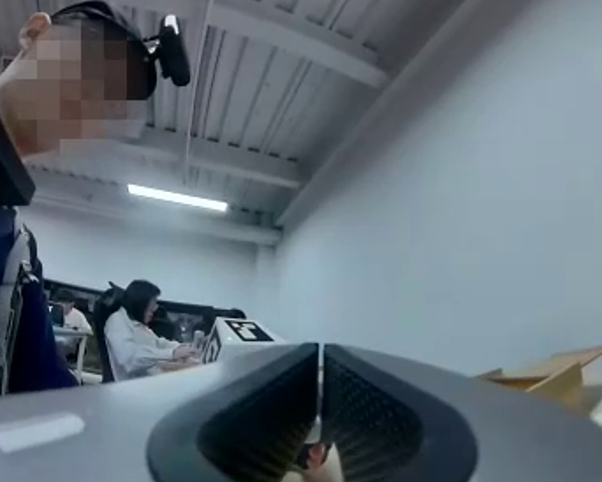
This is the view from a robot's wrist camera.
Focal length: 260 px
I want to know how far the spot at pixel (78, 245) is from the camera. 134.8 in
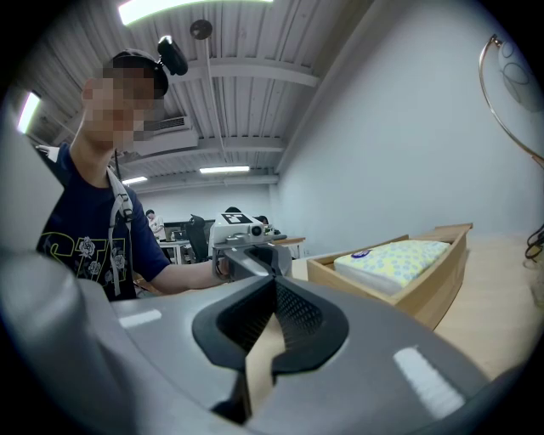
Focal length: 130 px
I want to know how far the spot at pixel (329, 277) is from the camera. 4.0 in
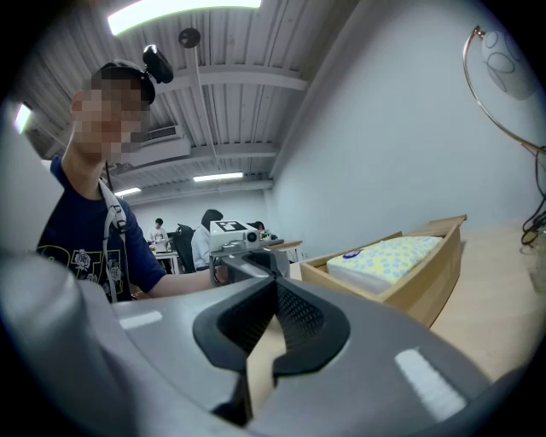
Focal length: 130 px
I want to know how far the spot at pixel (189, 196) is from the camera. 151.0 in
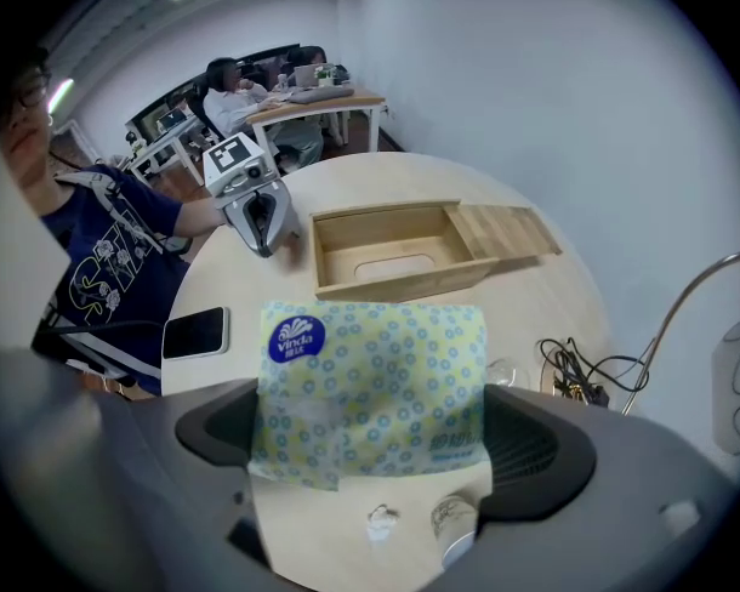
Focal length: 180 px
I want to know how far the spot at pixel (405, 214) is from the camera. 10.0 in
